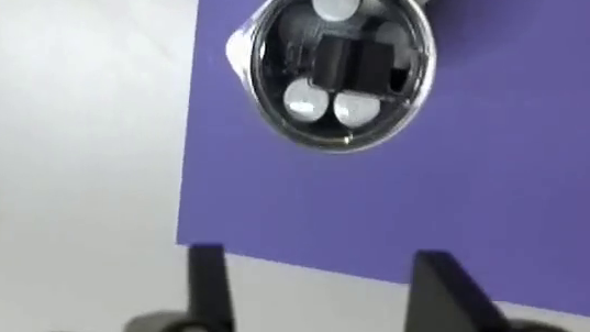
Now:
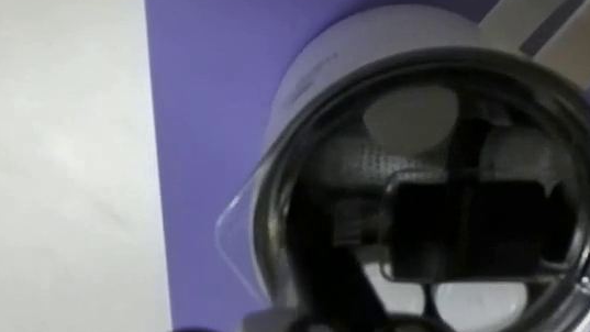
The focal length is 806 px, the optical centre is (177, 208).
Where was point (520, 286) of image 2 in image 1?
[376, 101]
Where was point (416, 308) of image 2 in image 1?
[323, 105]
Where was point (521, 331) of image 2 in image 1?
[371, 124]
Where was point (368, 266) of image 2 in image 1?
[302, 79]
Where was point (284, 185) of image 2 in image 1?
[265, 26]
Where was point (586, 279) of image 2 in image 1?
[407, 100]
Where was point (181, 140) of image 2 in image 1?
[213, 7]
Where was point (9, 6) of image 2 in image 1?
out of view
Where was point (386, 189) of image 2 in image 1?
[317, 39]
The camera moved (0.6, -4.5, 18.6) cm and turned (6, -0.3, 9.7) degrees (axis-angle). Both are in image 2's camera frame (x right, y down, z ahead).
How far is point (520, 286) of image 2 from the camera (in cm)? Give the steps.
Same point in image 1: (376, 101)
Lens distortion: small
With the camera's turn undone = (376, 101) rotated by (-6, 0.3, -9.7) degrees = (365, 154)
Disparity in x = 365 - 520 = -155 px
Pixels from centre = 365 - 177 = 188 px
Depth = (focal length * move right - pixels from centre * move ahead) / disparity = (806 * 0.6 - 188 * 18.6) / (-155) = (483.6 - 3496.8) / (-155) = -3013.2 / (-155) = 19.4 cm
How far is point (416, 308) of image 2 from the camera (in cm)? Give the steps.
Same point in image 1: (323, 105)
Lens distortion: small
With the camera's turn undone = (323, 105) rotated by (-6, 0.3, -9.7) degrees = (314, 166)
Disparity in y = 166 - 308 = -142 px
Pixels from centre = 166 - 208 = -42 px
Depth = (focal length * move down - pixels from centre * move ahead) / disparity = (806 * (-4.5) - (-42) * 18.6) / (-142) = (-3627 - (-781.2)) / (-142) = -2845.8 / (-142) = 20.0 cm
